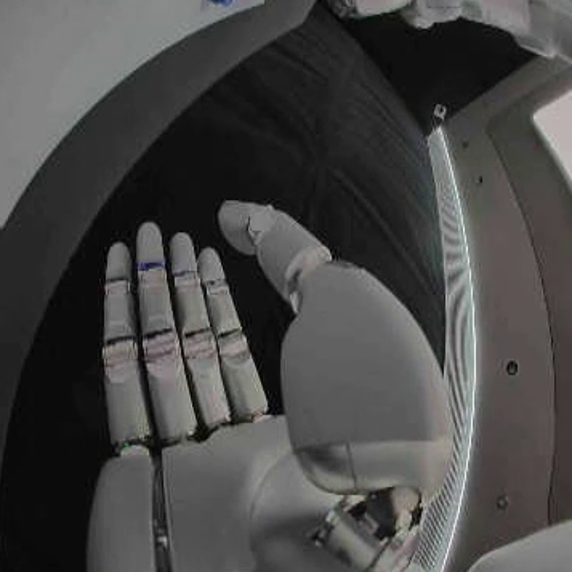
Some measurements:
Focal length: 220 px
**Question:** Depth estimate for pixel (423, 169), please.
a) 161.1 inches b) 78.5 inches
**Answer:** b

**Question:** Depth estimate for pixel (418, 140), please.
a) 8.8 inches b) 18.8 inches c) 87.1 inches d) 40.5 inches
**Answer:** c

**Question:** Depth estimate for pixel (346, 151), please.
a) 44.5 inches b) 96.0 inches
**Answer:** a

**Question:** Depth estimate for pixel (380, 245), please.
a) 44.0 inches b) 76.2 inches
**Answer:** a

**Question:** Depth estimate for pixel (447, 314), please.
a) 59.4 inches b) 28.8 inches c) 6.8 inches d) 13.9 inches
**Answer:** a

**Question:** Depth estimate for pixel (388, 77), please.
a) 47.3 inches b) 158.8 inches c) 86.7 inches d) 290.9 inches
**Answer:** c

